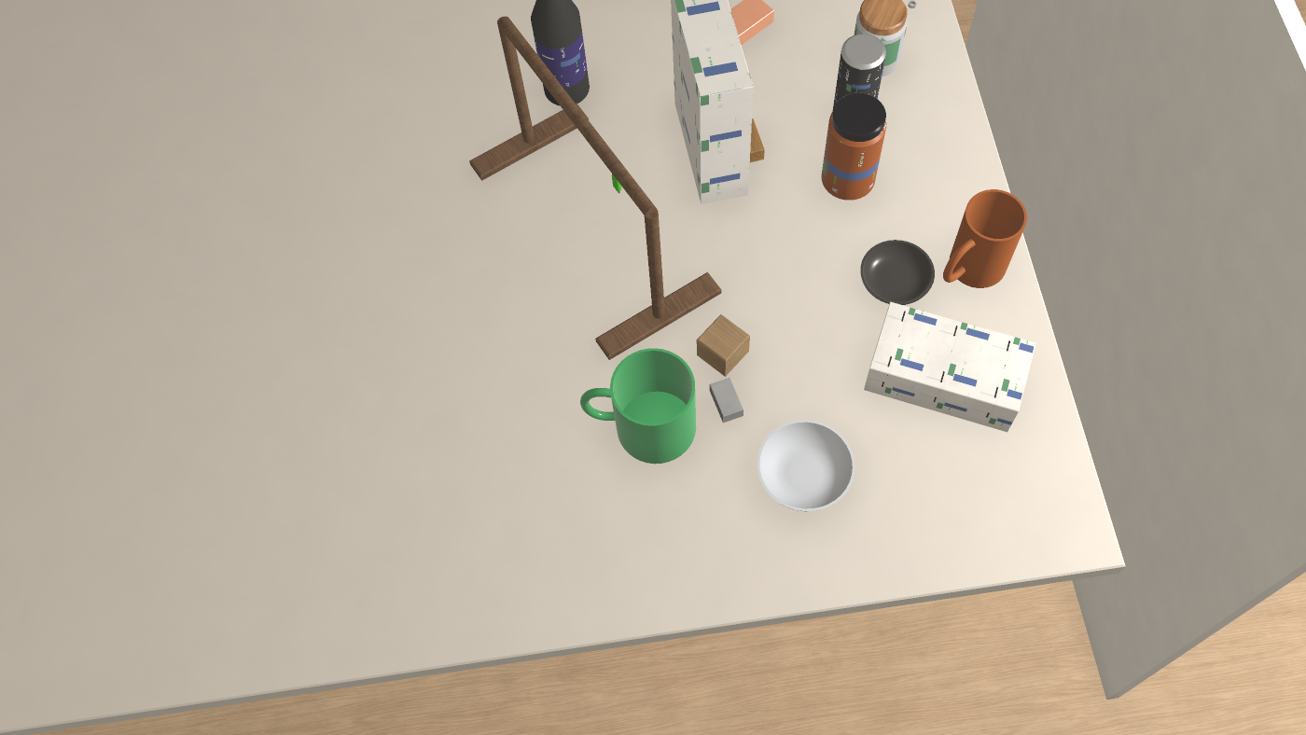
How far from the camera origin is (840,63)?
1.541 m

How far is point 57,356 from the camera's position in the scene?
1.544 m

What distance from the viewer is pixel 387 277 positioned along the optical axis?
1572 millimetres

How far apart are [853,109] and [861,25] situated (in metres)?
0.182

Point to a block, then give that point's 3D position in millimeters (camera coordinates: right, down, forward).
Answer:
[726,400], at (84, 38, 1463)

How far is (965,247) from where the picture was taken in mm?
1449

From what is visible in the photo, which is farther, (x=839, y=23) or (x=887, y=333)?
(x=839, y=23)

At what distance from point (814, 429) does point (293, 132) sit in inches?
30.93

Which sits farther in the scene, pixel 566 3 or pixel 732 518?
pixel 566 3

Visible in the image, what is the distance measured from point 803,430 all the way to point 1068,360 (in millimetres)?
850

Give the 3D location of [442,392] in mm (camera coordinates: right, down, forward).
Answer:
(-247, 29, 1503)

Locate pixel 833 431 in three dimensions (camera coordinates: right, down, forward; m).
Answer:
(0.201, 0.071, 1.430)

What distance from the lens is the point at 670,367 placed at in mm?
1418

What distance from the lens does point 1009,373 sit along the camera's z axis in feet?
4.654

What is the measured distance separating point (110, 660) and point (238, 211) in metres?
0.571

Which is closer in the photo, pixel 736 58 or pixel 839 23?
pixel 736 58

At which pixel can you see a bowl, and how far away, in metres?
[897, 271], 1.542 metres

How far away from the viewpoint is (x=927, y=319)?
1451 millimetres

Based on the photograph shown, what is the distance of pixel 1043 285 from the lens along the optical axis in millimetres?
2186
